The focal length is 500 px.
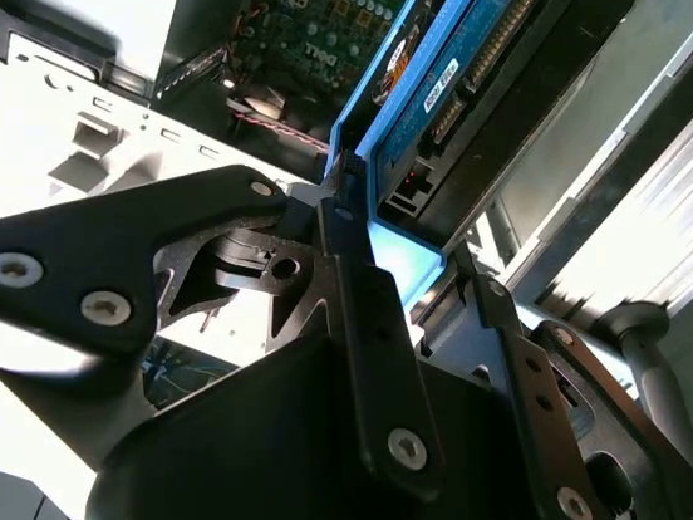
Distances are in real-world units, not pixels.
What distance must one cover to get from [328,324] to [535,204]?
11.86 inches

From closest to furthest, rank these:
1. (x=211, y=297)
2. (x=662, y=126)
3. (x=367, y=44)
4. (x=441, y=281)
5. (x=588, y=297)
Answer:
(x=211, y=297), (x=441, y=281), (x=662, y=126), (x=367, y=44), (x=588, y=297)

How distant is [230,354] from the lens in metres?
0.609

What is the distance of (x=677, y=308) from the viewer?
516 mm

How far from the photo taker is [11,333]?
6.3cm

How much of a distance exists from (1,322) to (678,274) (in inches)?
22.72

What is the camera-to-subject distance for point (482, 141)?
122mm

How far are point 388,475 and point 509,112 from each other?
9.0 centimetres

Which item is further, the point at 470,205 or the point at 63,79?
the point at 63,79

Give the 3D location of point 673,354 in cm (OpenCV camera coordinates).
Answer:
(107.3, 31.1, 159.1)

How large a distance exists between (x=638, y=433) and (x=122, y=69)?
0.281 meters

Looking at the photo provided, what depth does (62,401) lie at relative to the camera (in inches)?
2.63

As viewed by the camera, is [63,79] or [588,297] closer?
[63,79]

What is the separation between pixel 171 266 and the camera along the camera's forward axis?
0.090 metres

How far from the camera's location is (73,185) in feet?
1.462

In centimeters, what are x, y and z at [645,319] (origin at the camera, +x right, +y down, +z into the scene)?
(31.7, 6.3, 51.4)

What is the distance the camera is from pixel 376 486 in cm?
6.2
